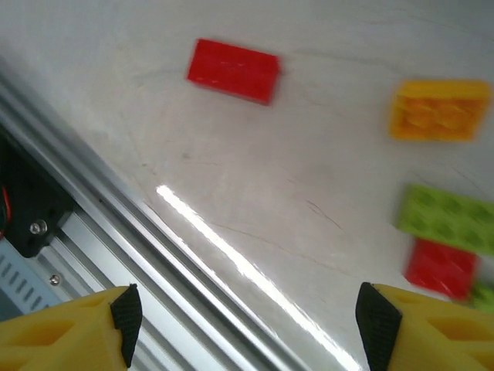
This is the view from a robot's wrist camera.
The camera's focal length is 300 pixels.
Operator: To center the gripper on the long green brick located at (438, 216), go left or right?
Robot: It's right for the long green brick located at (438, 216).
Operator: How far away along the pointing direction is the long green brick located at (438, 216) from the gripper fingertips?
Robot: About 9.4 cm, forward only.
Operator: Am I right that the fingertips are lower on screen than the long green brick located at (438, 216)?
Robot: Yes.
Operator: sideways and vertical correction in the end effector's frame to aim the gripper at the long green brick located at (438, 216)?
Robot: Aligning the claw with the long green brick located at (438, 216) in the end effector's frame takes 12.0 cm right and 2.7 cm down.
